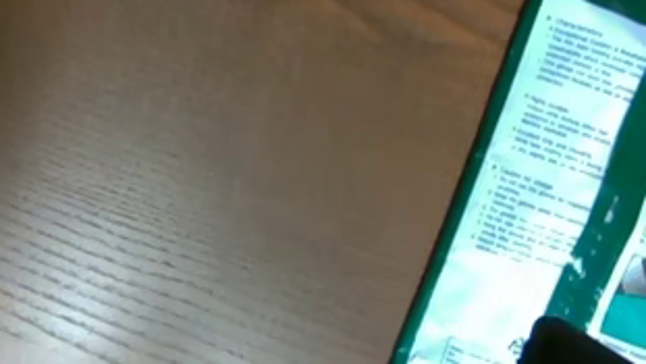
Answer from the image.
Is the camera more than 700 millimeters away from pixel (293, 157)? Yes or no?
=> no
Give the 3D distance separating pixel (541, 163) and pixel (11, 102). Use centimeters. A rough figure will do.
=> ~23 centimeters
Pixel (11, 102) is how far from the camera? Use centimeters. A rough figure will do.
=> ~28 centimeters
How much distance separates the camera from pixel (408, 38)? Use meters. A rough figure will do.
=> ~0.30 meters
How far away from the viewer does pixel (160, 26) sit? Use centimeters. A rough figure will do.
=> ~28 centimeters
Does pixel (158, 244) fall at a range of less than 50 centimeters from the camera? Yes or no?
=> yes
